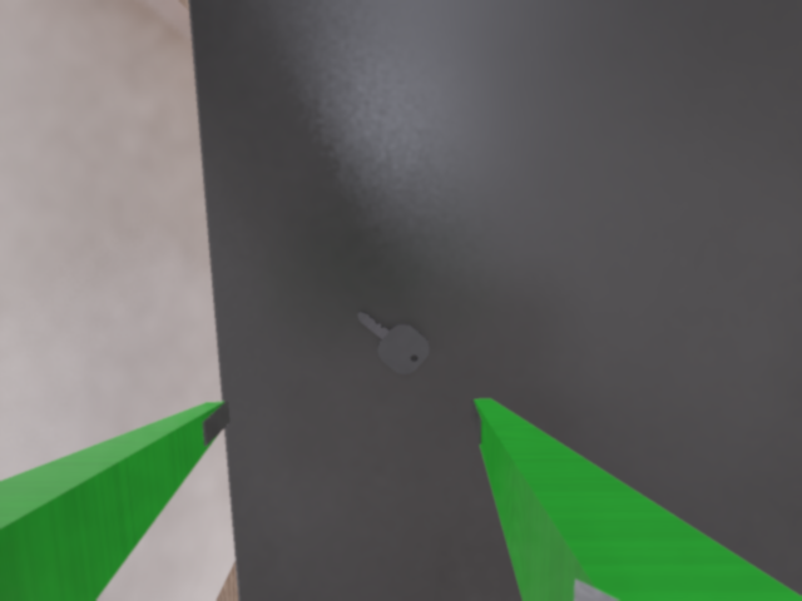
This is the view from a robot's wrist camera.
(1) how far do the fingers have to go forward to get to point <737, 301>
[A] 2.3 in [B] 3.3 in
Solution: [B]
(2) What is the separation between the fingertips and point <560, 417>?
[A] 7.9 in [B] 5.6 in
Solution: [B]
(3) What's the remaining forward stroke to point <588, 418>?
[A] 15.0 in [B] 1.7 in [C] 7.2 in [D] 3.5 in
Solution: [D]
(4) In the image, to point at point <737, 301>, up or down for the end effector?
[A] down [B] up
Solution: [B]
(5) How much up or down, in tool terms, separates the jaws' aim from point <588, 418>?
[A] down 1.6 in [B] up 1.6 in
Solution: [A]
